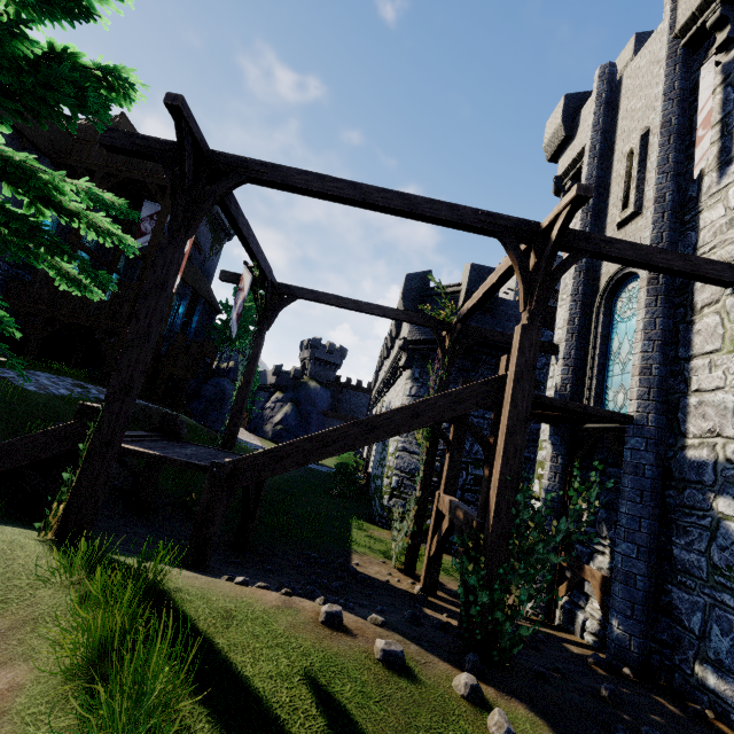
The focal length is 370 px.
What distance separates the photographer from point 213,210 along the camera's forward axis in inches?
1679

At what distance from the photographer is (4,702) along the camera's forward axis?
2.76 metres

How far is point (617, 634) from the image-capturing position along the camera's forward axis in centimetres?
653

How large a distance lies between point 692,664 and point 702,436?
3586mm

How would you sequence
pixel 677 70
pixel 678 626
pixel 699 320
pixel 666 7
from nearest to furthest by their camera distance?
pixel 678 626 → pixel 699 320 → pixel 677 70 → pixel 666 7

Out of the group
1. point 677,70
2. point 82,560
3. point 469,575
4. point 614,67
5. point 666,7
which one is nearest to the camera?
point 82,560

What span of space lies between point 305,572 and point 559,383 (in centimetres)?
837

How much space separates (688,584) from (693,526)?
919mm

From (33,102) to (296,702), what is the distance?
582 cm

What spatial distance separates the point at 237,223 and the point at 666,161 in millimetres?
9616

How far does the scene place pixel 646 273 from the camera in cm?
783

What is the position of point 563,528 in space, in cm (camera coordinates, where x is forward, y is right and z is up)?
(545, 292, -239)

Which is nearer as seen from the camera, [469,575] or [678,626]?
[469,575]

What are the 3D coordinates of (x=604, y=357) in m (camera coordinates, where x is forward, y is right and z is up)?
(9.74, 6.32, 0.26)

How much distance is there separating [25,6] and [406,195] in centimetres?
486

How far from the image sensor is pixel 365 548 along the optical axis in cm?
1234

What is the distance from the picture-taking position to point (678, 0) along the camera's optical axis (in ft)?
29.5

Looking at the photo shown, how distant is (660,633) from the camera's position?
6262 mm

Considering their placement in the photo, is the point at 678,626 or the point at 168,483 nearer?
the point at 678,626

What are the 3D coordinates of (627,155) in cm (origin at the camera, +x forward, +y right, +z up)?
(1023, 727, 590)

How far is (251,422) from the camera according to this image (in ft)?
189

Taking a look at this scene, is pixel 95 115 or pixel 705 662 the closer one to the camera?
pixel 95 115

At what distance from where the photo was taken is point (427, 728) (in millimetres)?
3393
